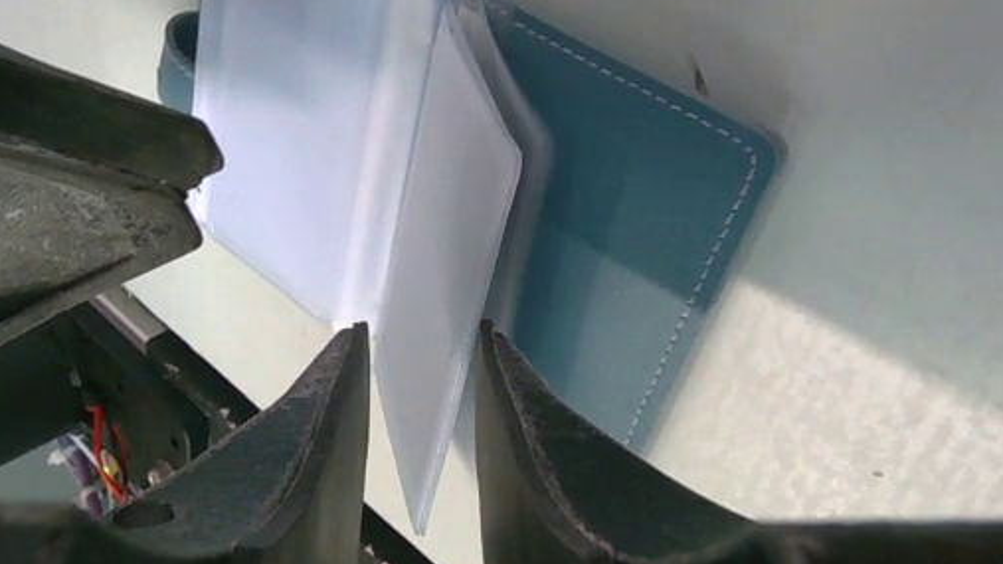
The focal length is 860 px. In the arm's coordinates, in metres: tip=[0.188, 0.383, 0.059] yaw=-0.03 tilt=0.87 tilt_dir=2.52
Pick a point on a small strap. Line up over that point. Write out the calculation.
Small strap: pixel (184, 24)
Spot straight below the gripper: (569, 269)
Error right in the image ≈ -0.128 m
Error up in the image ≈ 0.033 m
Image right, in the arm's axes = (cos(yaw), sin(yaw)) = (cos(-0.03), sin(-0.03)) = (1.000, -0.030)
Image up, in the arm's axes = (-sin(yaw), cos(yaw)) = (0.030, 1.000)
Move = error right × image right + error up × image up = -0.128 × (1.000, -0.030) + 0.033 × (0.030, 1.000) = (-0.127, 0.037) m
Target = tip + move = (0.188, 0.383) + (-0.127, 0.037) = (0.061, 0.420) m
Distance to move = √((-0.127)² + 0.037²) = 0.132 m
Lined up to begin with (within 0.02 m)? 0.132 ≥ 0.02, so no
